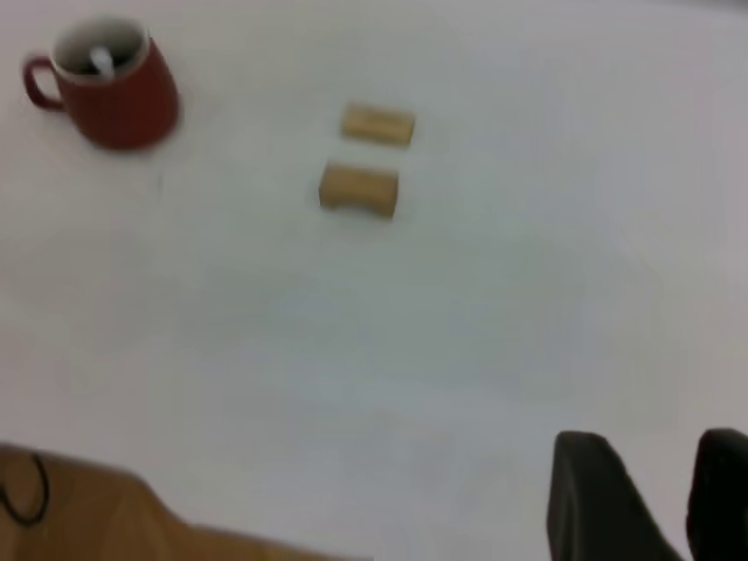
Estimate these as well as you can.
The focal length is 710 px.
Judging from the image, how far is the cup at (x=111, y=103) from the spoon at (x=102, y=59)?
approx. 4.9 cm
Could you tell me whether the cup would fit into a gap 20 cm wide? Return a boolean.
true
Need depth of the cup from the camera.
approx. 57.7 cm
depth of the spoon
approx. 59.8 cm
